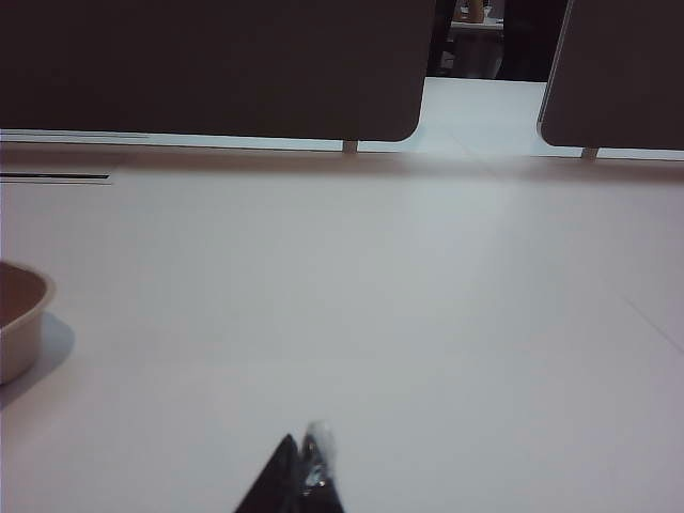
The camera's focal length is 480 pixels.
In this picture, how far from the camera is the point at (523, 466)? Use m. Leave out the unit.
0.280
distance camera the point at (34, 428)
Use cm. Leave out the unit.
27.8
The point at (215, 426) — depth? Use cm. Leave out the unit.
28.8
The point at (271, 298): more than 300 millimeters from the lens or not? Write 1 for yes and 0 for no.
1
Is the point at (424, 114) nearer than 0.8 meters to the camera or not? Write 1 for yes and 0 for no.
0
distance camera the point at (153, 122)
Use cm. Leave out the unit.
68.7
